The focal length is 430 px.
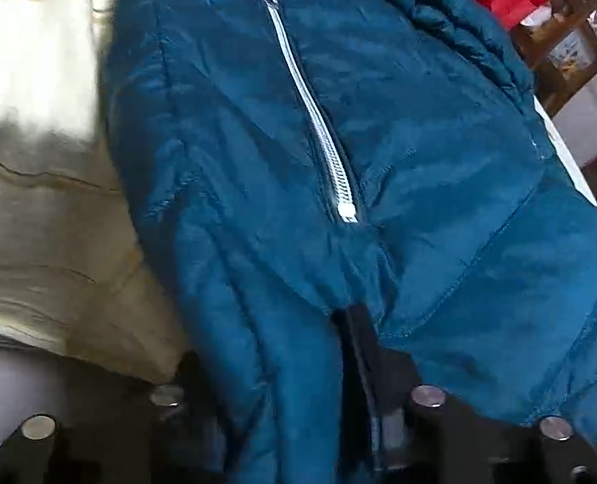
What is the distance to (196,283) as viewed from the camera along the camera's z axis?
9.4 centimetres

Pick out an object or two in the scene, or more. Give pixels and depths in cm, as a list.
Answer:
- silver zipper (311, 108): 16.6 cm

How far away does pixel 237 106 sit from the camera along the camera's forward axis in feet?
0.46

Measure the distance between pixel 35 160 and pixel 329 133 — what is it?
111 millimetres

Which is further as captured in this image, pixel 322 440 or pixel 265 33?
pixel 265 33

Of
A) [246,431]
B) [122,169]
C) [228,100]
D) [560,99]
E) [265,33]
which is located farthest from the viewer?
[560,99]

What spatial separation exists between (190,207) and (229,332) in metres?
0.03

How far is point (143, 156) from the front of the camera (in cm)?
11.1

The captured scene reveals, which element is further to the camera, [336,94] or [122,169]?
[336,94]

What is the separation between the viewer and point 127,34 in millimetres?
137

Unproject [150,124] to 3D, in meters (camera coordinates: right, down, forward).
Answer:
(-0.042, -0.033, 0.114)

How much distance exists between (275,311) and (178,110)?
0.07 metres

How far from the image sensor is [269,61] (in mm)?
168

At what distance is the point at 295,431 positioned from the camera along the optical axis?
8.5 cm

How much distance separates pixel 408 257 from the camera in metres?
0.15

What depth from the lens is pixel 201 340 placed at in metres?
0.09

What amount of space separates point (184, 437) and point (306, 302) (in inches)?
1.84

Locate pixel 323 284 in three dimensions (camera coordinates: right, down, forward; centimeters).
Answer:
(0.7, 1.2, 12.0)
